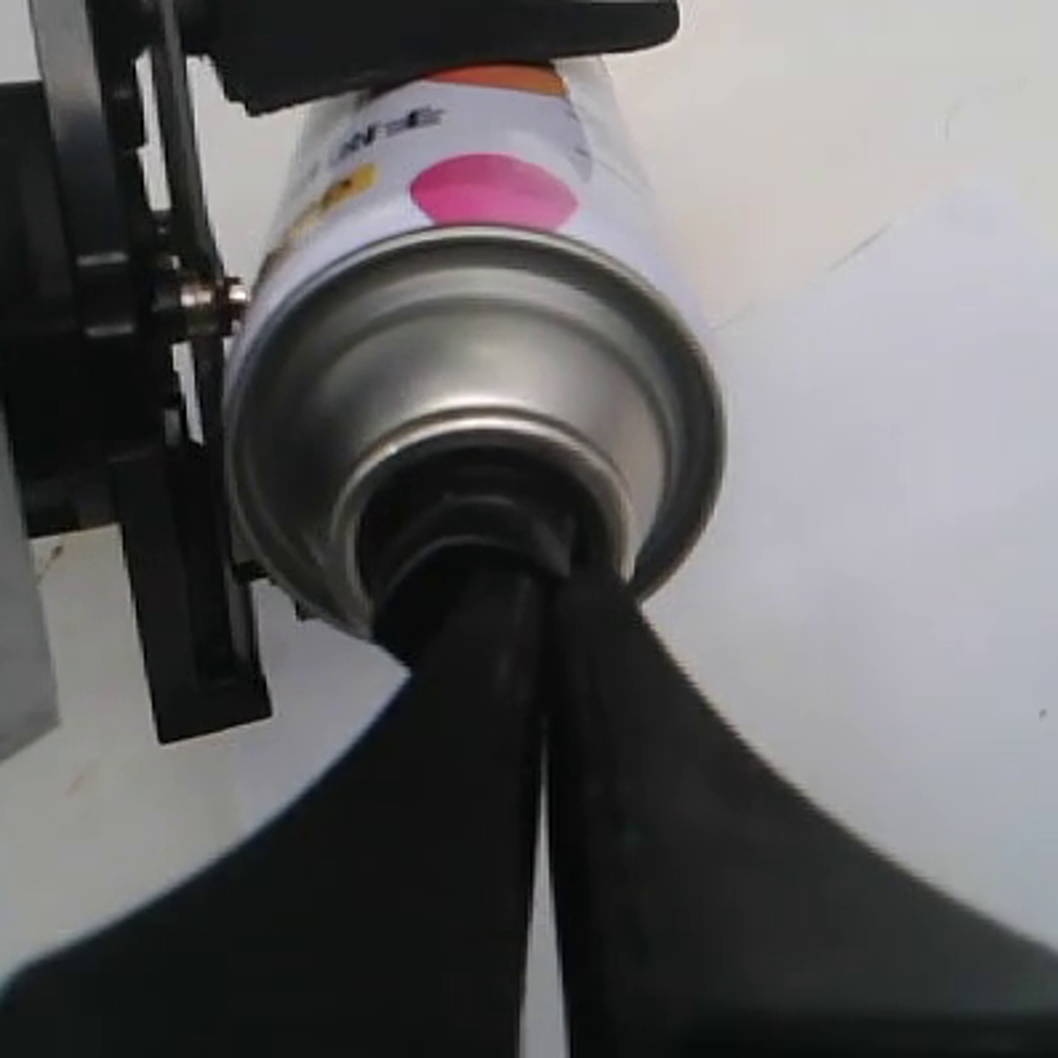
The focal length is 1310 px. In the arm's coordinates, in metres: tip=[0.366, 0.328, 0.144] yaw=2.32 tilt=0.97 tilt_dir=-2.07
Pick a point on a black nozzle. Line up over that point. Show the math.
Black nozzle: pixel (443, 494)
Where the gripper would land: (866, 953)
Offset right in the image ≈ -0.008 m
Offset up in the image ≈ 0.022 m
Image right, in the arm's axes = (cos(yaw), sin(yaw)) = (cos(2.32), sin(2.32)) = (-0.681, 0.732)
Image up, in the arm's axes = (-sin(yaw), cos(yaw)) = (-0.732, -0.681)
Move = offset right × image right + offset up × image up = -0.008 × (-0.681, 0.732) + 0.022 × (-0.732, -0.681) = (-0.011, -0.021) m
Goal = tip + move = (0.366, 0.328) + (-0.011, -0.021) = (0.355, 0.307) m
Length of the move = √((-0.011)² + (-0.021)²) = 0.024 m
Lined up before moving (within 0.02 m)? 0.024 ≥ 0.02, so no
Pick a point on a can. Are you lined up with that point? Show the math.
Can: pixel (478, 350)
Where the gripper would land: (866, 953)
Offset right in the image ≈ -0.005 m
Offset up in the image ≈ 0.039 m
Image right, in the arm's axes = (cos(yaw), sin(yaw)) = (cos(2.32), sin(2.32)) = (-0.681, 0.732)
Image up, in the arm's axes = (-sin(yaw), cos(yaw)) = (-0.732, -0.681)
Move = offset right × image right + offset up × image up = -0.005 × (-0.681, 0.732) + 0.039 × (-0.732, -0.681) = (-0.025, -0.030) m
Goal = tip + move = (0.366, 0.328) + (-0.025, -0.030) = (0.341, 0.298) m
Length of the move = √((-0.025)² + (-0.030)²) = 0.039 m
Lined up (within 0.02 m)? 0.039 ≥ 0.02, so no
